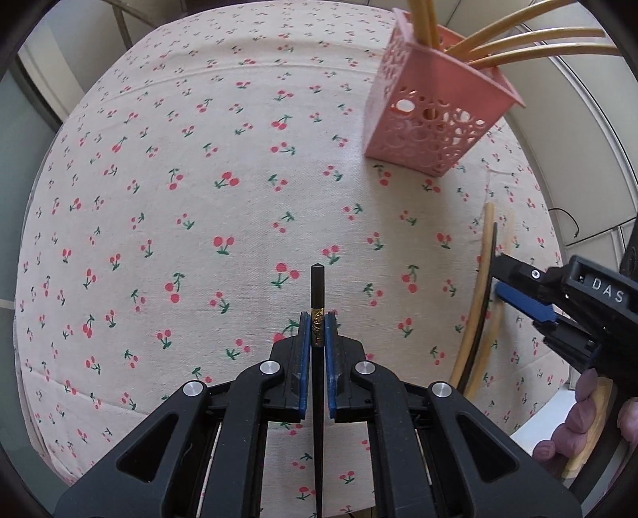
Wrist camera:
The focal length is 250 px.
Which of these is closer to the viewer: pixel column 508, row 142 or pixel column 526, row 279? pixel column 526, row 279
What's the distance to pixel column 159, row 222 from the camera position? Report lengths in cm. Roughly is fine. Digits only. 14
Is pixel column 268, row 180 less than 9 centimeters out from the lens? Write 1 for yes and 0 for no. 0
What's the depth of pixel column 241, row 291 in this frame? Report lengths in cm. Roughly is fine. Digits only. 14
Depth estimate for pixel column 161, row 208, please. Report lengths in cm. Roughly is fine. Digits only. 14
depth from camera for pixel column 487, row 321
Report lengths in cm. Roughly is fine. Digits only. 15
